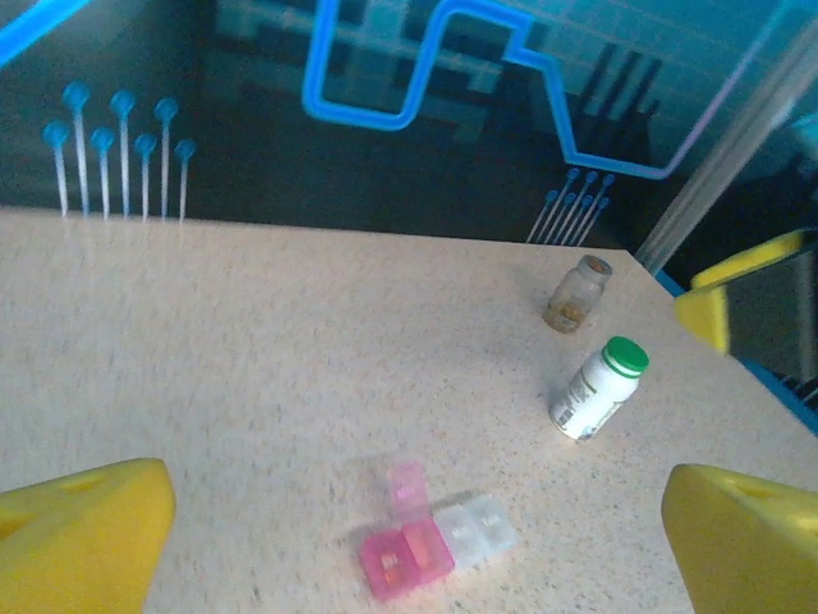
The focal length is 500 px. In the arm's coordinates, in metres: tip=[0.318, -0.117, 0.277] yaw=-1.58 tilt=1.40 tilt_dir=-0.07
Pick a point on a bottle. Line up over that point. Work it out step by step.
Bottle: pixel (606, 380)
Going straight down, the gripper lands: below the image
Offset right in the image: about 0.241 m
Offset up in the image: about 0.266 m
Image right, in the arm's axes = (cos(yaw), sin(yaw)) = (cos(-1.58), sin(-1.58)) = (-0.009, -1.000)
Image up, in the arm's axes = (-sin(yaw), cos(yaw)) = (1.000, -0.009)
Move = offset right * image right + offset up * image up = 0.241 * (-0.009, -1.000) + 0.266 * (1.000, -0.009) = (0.264, -0.243) m
Goal = tip + move = (0.318, -0.117) + (0.264, -0.243) = (0.582, -0.360) m
Length of the move = sqrt(0.264^2 + (-0.243)^2) = 0.359 m
Lined up to begin with (within 0.02 m)? 0.359 >= 0.02, so no
